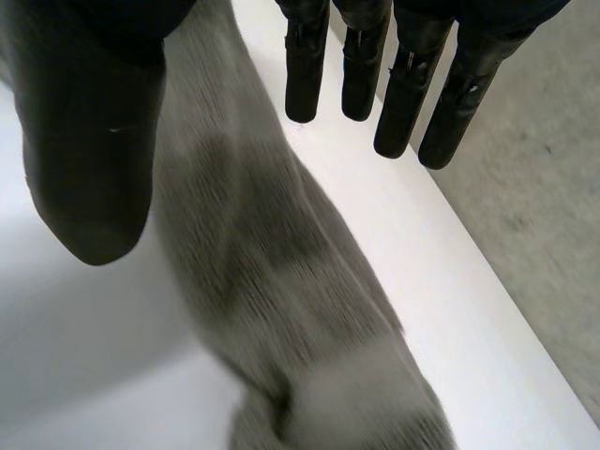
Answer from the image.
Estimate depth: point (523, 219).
588 mm

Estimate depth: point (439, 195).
633 mm

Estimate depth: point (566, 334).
568 mm

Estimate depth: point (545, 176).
565 mm

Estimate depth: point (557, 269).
567 mm

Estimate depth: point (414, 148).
672 mm

